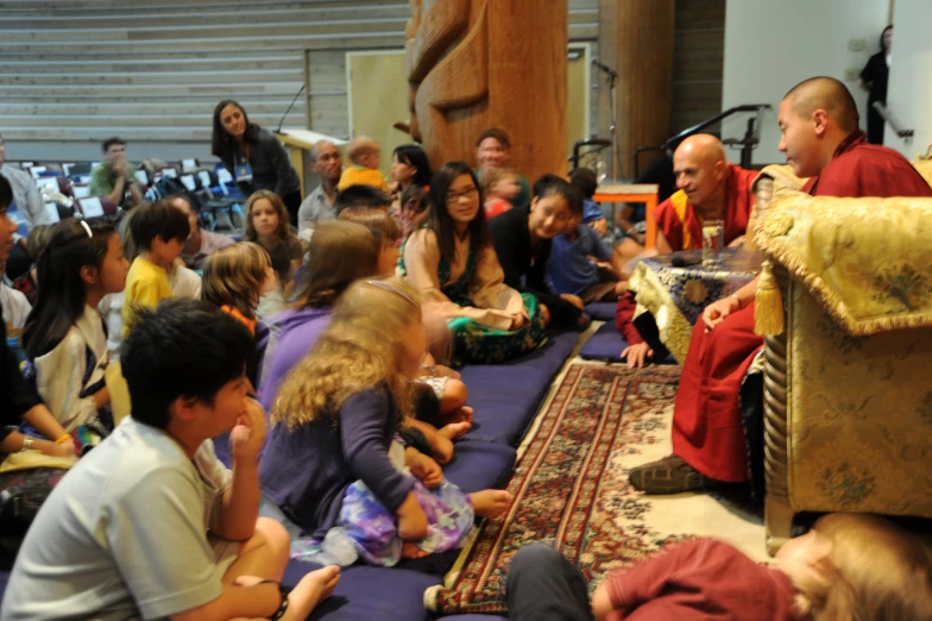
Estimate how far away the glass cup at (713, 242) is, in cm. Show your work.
Opposite edges: (712, 219), (712, 265)
Physical span ≈ 18.0 cm
Span in pixels = 265 - 219 = 46 px
Focal length ≈ 880 px
Distance = focal length * physical span / span in pixels = 880 * 18.0 / 46 = 344.3 cm
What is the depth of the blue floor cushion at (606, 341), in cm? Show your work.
Opposite edges: (583, 345), (627, 345)
Physical span ≈ 21.1 cm
Span in pixels = 627 - 583 = 44 px
Distance = focal length * physical span / span in pixels = 880 * 21.1 / 44 = 422.0 cm
